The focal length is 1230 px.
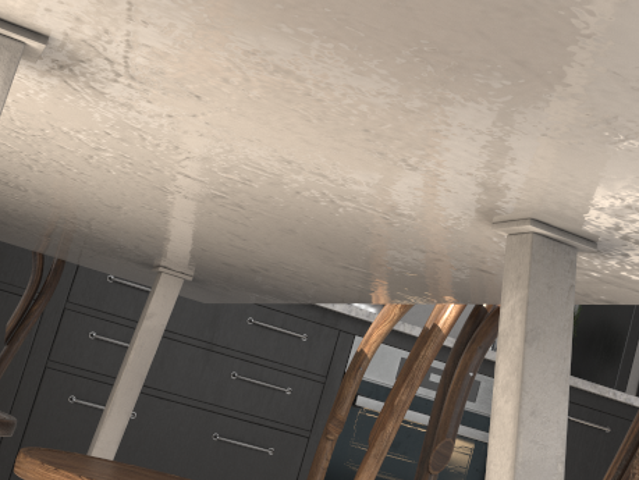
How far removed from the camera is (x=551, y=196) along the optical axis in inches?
28.9

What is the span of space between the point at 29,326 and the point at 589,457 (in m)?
2.27

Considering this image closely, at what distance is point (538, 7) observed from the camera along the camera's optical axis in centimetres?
45

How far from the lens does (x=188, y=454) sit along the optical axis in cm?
363

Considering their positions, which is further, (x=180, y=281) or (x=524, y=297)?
(x=180, y=281)

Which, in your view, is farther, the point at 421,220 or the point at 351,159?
the point at 421,220

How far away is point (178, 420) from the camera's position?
11.9 feet

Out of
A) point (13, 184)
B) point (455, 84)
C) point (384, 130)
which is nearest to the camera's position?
point (455, 84)

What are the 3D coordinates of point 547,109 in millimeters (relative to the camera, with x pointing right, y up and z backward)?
(106, 61, -566)

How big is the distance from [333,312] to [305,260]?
242 cm

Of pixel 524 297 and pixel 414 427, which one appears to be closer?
pixel 524 297

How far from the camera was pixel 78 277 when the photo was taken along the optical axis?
3559mm

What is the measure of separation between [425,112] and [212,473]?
10.3 feet

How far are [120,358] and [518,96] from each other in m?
3.12

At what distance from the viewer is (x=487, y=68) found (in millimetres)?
536

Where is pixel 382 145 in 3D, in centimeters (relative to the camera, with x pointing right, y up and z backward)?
(4, 6, -73)

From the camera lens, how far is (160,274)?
199 cm

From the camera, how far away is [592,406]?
4068mm

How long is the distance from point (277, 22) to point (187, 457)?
3.17 meters

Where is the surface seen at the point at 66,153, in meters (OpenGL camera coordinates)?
(-0.22, 0.08, -1.12)

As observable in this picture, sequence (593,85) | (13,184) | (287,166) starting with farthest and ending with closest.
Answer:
1. (13,184)
2. (287,166)
3. (593,85)

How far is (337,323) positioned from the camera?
3796mm

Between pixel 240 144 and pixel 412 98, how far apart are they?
258 millimetres
